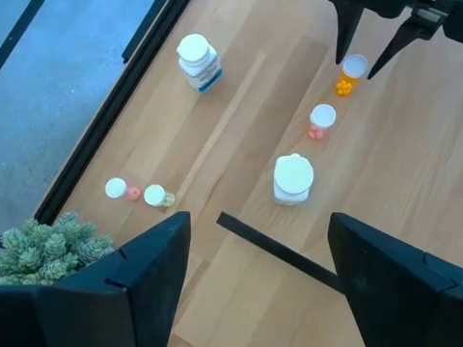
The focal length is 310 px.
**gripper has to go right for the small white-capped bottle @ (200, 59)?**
no

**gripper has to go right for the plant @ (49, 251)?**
no

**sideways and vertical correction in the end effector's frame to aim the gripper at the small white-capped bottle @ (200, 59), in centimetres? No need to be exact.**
left 5 centimetres / up 6 centimetres

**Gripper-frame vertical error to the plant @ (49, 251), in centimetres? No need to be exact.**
down 13 centimetres

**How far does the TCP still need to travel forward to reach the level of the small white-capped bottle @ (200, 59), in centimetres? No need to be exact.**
34 centimetres

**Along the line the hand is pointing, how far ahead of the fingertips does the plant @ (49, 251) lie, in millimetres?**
189 millimetres

